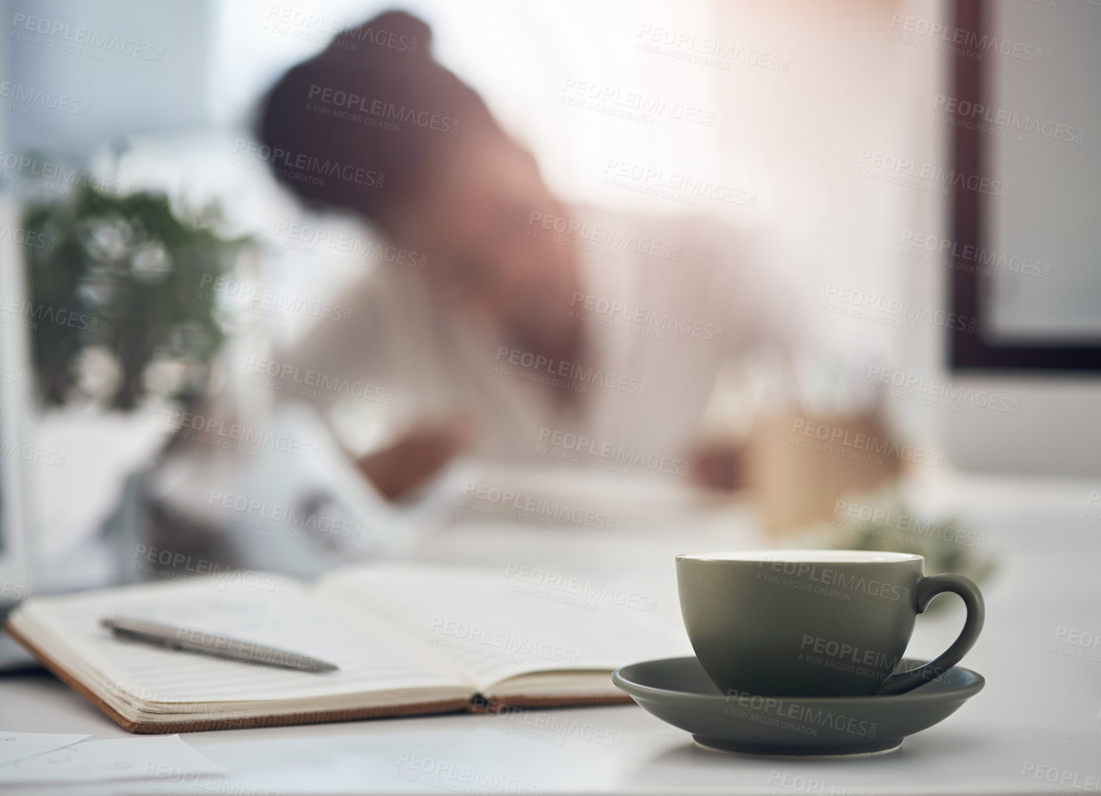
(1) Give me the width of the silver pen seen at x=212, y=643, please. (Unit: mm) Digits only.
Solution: 10
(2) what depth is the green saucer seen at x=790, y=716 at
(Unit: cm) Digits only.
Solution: 61.9
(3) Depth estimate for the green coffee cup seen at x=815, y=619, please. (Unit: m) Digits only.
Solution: 0.630
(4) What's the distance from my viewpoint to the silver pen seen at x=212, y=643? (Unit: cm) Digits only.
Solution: 79.8
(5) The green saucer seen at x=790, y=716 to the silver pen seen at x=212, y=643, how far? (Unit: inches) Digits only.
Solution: 12.7
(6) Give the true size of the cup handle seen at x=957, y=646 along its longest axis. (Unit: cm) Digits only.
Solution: 5.3
